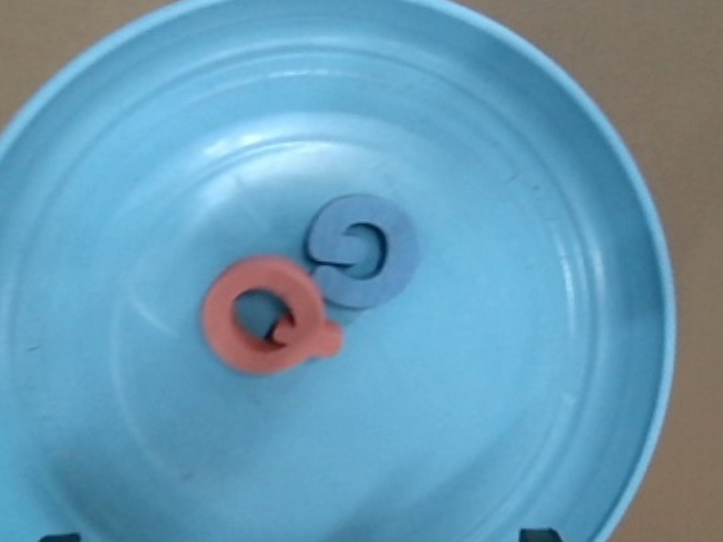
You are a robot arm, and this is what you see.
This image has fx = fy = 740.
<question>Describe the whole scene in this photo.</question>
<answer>A round, light blue plate or shallow dish sits on a plain brown surface. Near its middle lie a red letter Q and a blue piece that looks like a letter G, touching or nearly touching each other.</answer>
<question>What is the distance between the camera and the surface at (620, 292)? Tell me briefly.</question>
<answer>The surface at (620, 292) sits about 0.214 metres away.</answer>
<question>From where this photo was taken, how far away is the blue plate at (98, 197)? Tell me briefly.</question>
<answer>Somewhere near 0.196 metres.</answer>
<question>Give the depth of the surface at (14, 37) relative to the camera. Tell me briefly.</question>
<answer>The surface at (14, 37) sits about 0.193 metres away.</answer>
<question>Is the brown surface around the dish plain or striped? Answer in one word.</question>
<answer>Plain</answer>
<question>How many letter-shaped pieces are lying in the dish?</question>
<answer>Two pieces</answer>
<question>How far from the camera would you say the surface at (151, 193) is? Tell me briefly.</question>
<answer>It's roughly 0.200 metres from the lens.</answer>
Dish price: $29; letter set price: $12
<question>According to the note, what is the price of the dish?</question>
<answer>The dish is priced at $29.</answer>
